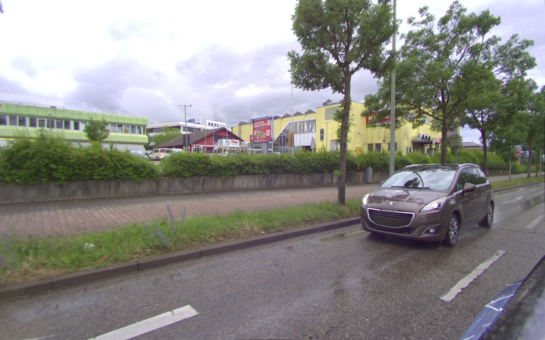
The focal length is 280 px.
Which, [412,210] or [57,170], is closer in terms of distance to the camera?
[412,210]

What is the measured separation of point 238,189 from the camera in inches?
521

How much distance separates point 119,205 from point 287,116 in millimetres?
63279

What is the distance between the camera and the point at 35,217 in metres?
6.52

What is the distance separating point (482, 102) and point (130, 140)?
51922mm

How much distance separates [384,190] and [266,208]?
12.3ft

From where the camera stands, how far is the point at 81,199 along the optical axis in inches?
356

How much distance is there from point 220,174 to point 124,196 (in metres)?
4.03

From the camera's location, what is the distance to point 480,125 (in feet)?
66.3

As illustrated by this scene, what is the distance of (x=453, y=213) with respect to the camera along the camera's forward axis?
16.9ft

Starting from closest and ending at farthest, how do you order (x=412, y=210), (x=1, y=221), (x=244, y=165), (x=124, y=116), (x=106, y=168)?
(x=412, y=210) → (x=1, y=221) → (x=106, y=168) → (x=244, y=165) → (x=124, y=116)

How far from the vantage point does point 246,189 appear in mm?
13556

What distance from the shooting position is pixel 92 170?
947 centimetres

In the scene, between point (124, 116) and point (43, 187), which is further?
point (124, 116)

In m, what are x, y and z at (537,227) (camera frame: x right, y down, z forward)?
(6.66, 1.45, 6.98)

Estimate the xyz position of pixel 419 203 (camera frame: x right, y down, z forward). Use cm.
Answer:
(286, 67, 536)

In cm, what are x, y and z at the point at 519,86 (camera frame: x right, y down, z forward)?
(1474, -455, 1657)

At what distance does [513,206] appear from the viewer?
10729 mm

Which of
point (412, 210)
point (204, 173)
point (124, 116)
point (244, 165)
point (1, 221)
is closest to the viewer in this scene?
point (412, 210)

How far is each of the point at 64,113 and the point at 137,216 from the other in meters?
49.5

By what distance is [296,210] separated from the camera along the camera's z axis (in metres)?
7.78

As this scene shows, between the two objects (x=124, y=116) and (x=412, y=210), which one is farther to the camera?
(x=124, y=116)

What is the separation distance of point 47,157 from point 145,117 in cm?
4878
